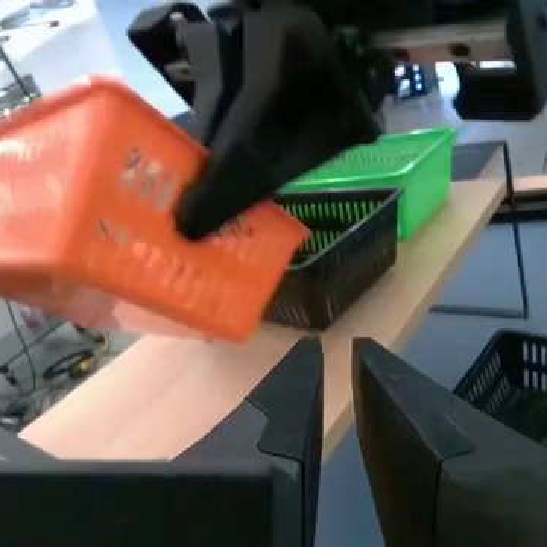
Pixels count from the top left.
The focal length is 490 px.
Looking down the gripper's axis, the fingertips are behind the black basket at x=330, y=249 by 17.7 centimetres.
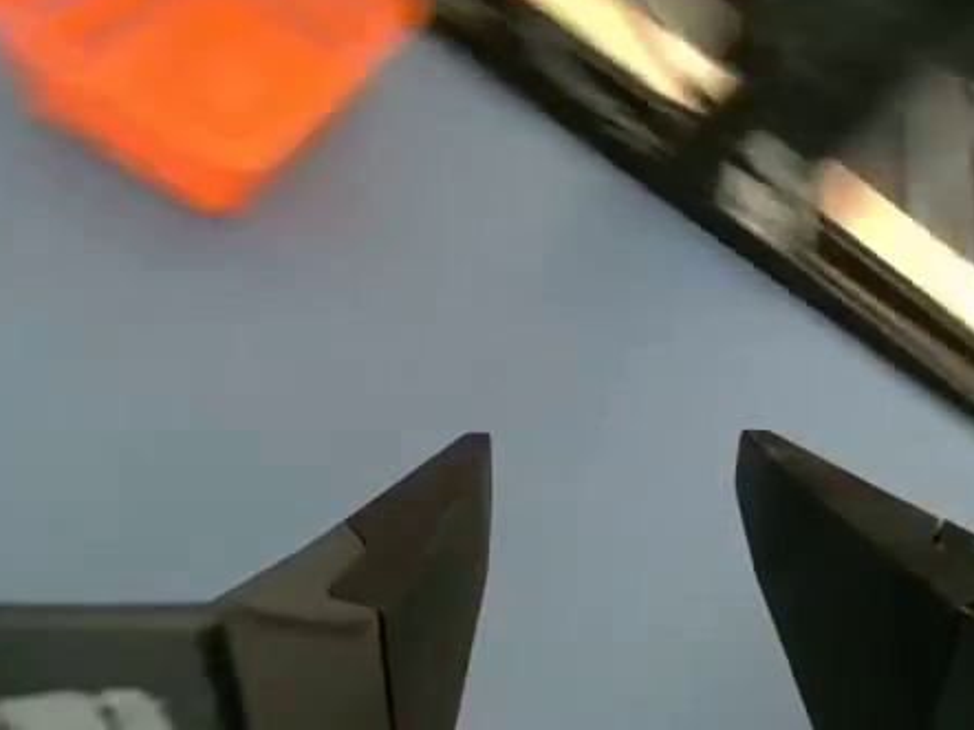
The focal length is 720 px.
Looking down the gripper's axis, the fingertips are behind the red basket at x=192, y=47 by 29.9 centimetres.
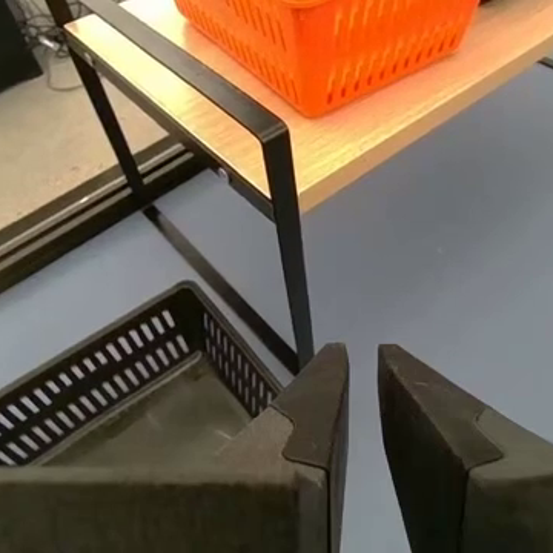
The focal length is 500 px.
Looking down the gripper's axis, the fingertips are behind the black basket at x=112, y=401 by 15.1 centimetres.
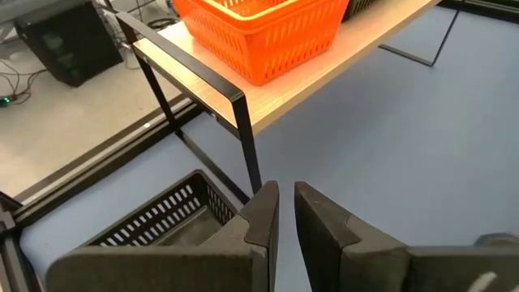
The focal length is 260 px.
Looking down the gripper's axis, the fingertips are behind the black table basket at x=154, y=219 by 14.0 centimetres.
